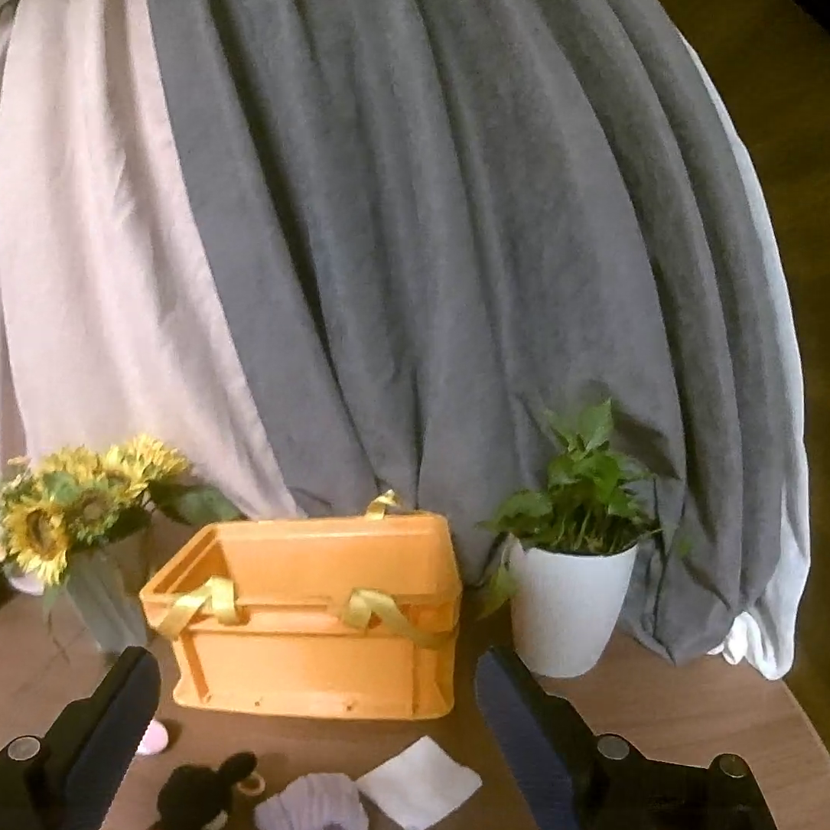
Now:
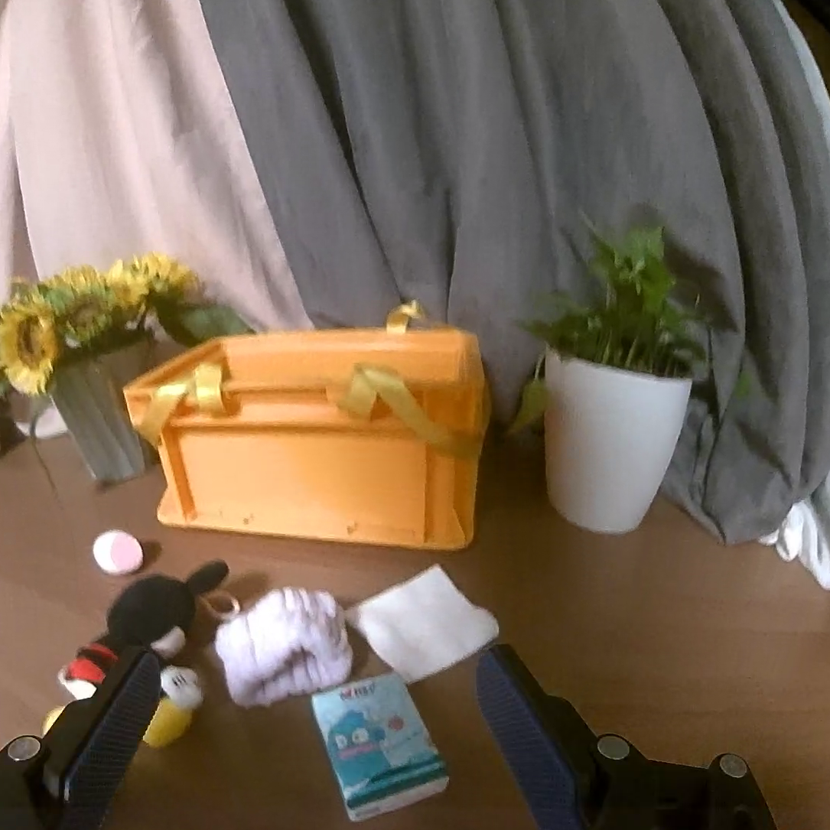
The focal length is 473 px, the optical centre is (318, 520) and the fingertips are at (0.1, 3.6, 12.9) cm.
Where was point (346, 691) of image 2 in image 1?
out of view
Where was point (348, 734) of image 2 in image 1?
out of view
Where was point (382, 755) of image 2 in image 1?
out of view
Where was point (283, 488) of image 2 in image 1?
[289, 679]
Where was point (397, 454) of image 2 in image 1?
[388, 650]
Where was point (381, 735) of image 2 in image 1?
out of view
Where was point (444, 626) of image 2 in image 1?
[437, 787]
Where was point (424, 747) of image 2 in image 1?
out of view
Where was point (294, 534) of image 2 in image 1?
[299, 714]
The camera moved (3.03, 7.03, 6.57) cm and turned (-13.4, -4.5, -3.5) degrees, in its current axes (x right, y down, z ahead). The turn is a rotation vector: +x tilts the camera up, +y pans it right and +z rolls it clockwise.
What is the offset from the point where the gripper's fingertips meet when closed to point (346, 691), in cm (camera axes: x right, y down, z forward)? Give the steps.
In image 1: out of view, so can't triangulate
Estimated depth ≈ 24.1 cm
Right of the camera ≈ 1.5 cm
Down from the camera ≈ 9.1 cm
Offset = (right, down, depth) - fingertips = (1.5, 9.1, 24.1) - (0.1, 3.6, 12.9) = (1.4, 5.5, 11.2) cm
Between the fingers? no
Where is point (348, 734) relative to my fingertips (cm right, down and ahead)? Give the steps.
In image 1: out of view, so can't triangulate
Estimated depth ≈ 21.8 cm
Right of the camera ≈ 1.5 cm
Down from the camera ≈ 10.6 cm
Offset = (right, down, depth) - fingertips = (1.5, 10.6, 21.8) - (0.1, 3.6, 12.9) = (1.4, 7.0, 8.9) cm
Between the fingers? no
